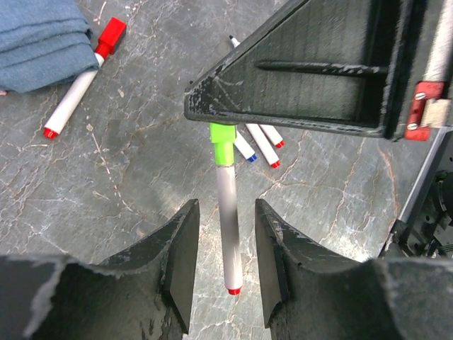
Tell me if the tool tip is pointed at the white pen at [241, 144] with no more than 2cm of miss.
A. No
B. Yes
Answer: A.
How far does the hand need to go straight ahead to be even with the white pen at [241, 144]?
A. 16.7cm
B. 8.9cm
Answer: B.
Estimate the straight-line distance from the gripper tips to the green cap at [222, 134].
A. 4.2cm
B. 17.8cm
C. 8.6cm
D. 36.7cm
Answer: A.
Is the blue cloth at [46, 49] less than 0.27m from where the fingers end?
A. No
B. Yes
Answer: B.
